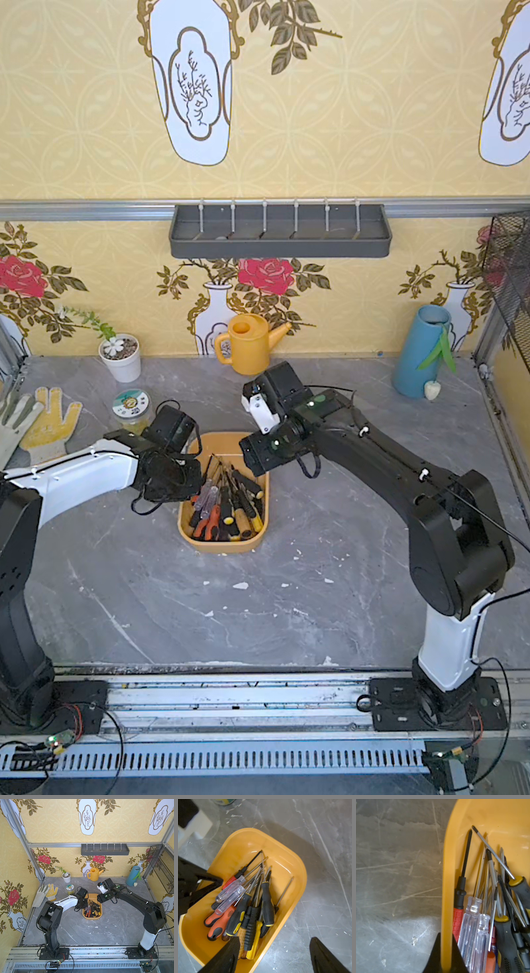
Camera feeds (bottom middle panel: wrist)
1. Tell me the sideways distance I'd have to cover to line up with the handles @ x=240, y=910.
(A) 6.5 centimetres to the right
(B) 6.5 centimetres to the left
(B) 6.5 centimetres to the left
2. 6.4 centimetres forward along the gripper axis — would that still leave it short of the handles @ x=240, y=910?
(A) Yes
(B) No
(A) Yes
